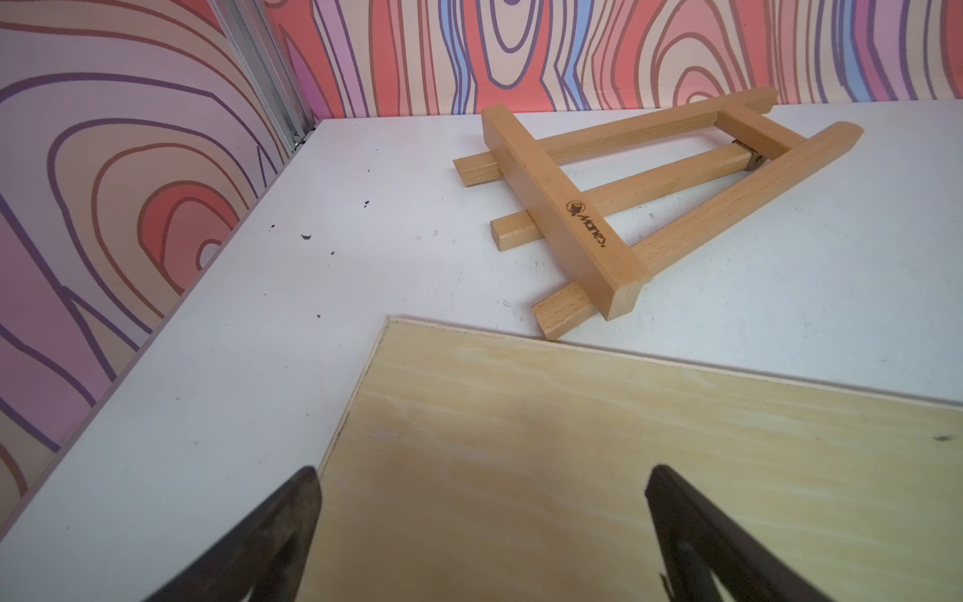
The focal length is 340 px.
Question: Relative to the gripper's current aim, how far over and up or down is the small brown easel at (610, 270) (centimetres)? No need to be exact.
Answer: Right: 6 centimetres, then up: 2 centimetres.

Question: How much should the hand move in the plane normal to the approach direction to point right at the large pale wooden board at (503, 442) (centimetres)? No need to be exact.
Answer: You'd move 1 centimetre to the right and 4 centimetres down.

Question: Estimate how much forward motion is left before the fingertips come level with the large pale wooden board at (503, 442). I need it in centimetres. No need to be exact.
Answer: 5 centimetres.

